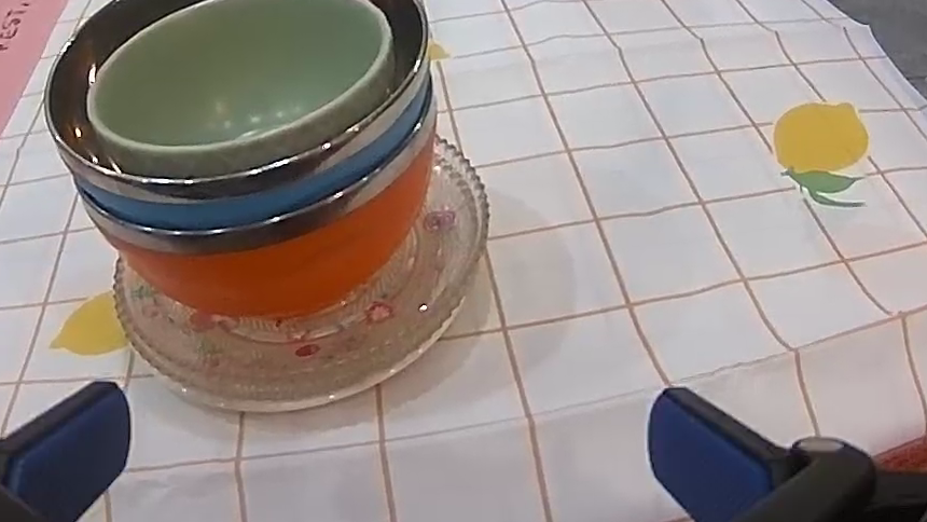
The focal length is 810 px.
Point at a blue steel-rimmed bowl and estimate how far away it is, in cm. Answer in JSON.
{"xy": [187, 213], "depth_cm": 22.0}
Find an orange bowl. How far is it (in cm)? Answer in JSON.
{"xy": [295, 260], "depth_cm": 24.0}
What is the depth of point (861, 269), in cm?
29.5
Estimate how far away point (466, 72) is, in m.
0.437
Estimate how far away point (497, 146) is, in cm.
38.6
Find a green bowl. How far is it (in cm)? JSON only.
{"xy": [243, 91], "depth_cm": 27.2}
